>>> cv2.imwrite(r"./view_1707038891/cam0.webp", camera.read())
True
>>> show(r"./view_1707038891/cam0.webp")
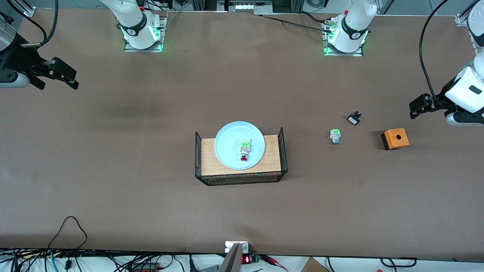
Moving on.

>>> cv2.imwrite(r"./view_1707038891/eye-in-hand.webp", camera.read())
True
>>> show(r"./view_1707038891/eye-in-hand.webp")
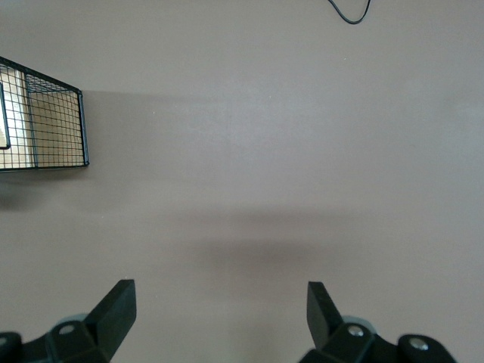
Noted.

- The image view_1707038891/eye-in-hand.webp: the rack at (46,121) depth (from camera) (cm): 58.0
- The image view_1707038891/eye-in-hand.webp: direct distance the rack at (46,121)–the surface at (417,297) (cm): 84.8
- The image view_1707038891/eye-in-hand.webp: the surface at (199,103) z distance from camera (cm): 59.1
